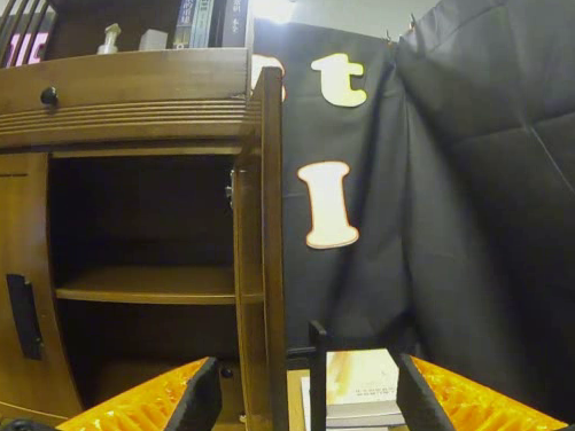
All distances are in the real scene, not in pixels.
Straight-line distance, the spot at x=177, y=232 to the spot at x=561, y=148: 33 in.
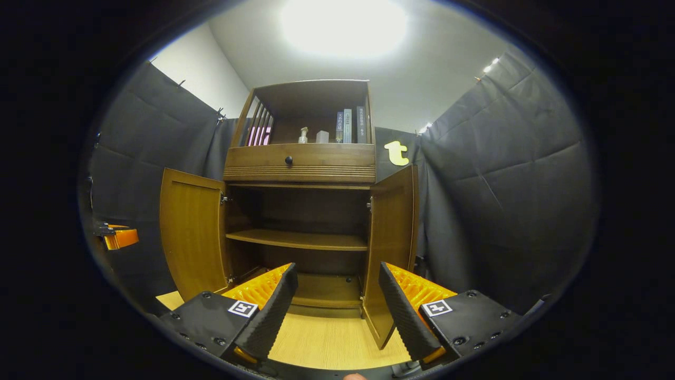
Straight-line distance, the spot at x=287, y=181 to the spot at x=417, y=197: 16 in.
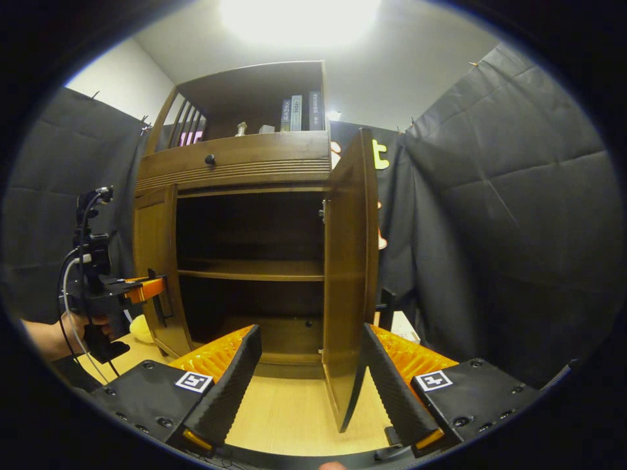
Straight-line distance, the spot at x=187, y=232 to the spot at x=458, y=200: 45 in.
